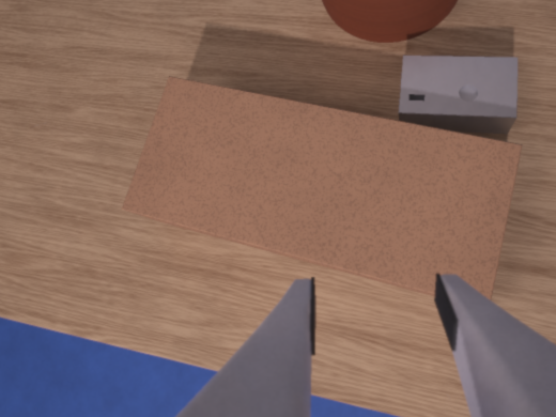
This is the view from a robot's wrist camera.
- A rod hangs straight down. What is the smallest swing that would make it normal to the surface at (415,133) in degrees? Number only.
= 0
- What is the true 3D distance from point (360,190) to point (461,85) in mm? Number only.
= 114
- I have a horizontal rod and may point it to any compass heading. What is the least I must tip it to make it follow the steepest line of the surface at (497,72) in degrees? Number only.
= 0
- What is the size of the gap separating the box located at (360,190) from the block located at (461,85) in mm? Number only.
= 16
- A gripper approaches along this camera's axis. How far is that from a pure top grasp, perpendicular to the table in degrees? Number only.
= 19
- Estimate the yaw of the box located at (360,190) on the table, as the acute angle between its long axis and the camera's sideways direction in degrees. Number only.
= 17
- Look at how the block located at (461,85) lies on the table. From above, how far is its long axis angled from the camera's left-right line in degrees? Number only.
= 8
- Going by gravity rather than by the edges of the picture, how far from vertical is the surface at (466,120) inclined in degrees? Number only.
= 2
